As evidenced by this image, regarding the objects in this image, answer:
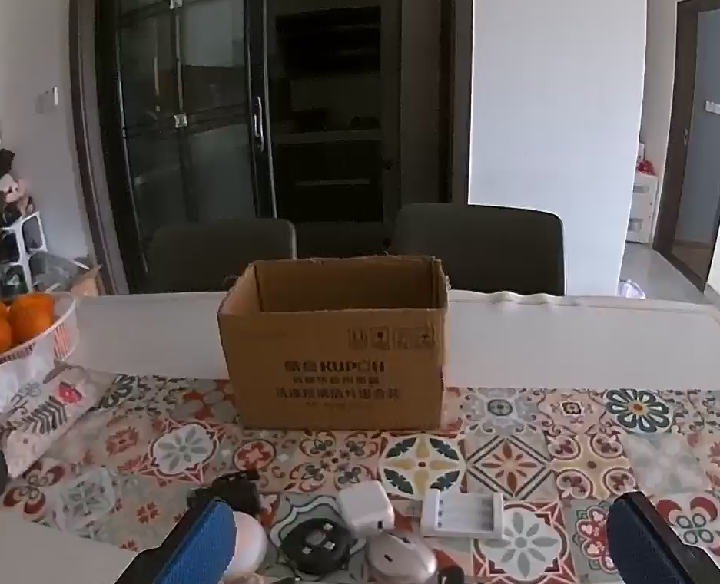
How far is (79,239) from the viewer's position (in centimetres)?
186.0

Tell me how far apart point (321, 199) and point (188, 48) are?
3.032 feet

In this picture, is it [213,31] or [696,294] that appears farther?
[696,294]

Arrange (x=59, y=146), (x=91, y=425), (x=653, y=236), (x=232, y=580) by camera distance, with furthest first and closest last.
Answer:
1. (x=653, y=236)
2. (x=59, y=146)
3. (x=91, y=425)
4. (x=232, y=580)

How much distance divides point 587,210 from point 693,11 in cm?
279.9

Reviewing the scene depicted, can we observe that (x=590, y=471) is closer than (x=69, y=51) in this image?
Yes

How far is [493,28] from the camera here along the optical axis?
1.33 meters

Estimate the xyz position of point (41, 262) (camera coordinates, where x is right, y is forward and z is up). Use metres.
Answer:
(-1.432, 1.782, 0.188)

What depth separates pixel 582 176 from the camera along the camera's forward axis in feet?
4.87

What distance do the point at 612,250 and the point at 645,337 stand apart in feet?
3.42

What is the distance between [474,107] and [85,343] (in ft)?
4.27

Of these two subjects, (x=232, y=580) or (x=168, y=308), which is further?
(x=168, y=308)

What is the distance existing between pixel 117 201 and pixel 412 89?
1.30 meters

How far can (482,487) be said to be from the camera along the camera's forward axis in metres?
0.42

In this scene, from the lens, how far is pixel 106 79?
1648 millimetres

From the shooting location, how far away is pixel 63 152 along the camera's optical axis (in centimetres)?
170.5

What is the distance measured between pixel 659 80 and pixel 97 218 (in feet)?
12.69

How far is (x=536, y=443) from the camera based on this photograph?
1.542 ft

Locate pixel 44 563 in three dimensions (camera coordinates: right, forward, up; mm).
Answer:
(-331, 340, -250)

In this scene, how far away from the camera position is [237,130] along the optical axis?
1.72m

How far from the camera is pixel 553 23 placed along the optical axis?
128.5 cm

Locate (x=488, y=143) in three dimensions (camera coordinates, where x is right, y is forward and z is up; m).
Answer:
(0.412, 1.492, 0.506)

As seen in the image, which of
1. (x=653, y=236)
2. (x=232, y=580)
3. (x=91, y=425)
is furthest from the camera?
(x=653, y=236)
